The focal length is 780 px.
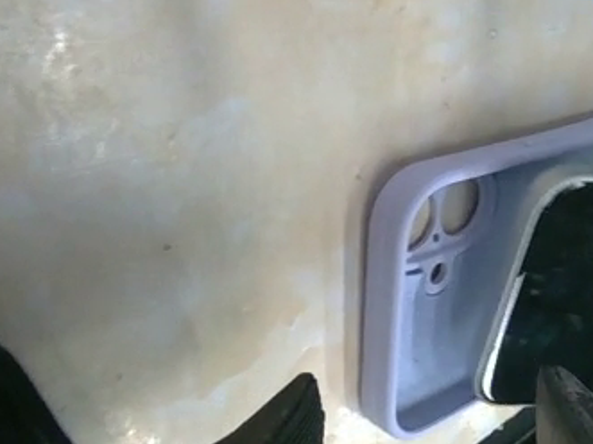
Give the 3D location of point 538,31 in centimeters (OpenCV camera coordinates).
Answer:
(6.5, -5.2, 20.5)

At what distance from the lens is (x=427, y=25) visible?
17.7 centimetres

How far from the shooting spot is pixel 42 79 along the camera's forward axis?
0.128 metres

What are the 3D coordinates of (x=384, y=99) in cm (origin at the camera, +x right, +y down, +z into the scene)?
(2.0, -2.7, 17.5)

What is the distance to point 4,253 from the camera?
0.131 metres

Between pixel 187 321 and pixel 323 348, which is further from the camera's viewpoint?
pixel 323 348

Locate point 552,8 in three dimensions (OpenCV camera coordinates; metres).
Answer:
(0.069, -0.058, 0.206)

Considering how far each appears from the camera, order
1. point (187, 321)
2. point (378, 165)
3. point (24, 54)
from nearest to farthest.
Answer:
1. point (24, 54)
2. point (187, 321)
3. point (378, 165)

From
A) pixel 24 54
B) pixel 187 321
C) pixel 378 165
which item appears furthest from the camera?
pixel 378 165

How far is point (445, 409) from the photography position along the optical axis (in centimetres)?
21.2

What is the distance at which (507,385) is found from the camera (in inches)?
7.81

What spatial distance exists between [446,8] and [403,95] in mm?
23

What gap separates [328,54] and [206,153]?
0.033 m

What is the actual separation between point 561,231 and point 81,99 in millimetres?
109

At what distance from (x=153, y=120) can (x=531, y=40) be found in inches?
4.38

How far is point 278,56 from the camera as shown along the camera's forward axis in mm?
154

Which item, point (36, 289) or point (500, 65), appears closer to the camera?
point (36, 289)

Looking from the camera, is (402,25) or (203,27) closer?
(203,27)

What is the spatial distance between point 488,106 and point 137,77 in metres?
0.099

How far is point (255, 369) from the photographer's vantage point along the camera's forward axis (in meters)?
0.173

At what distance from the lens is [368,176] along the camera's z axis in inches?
7.07

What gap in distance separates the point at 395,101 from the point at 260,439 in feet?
0.309

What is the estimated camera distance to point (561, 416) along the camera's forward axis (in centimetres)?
11.7
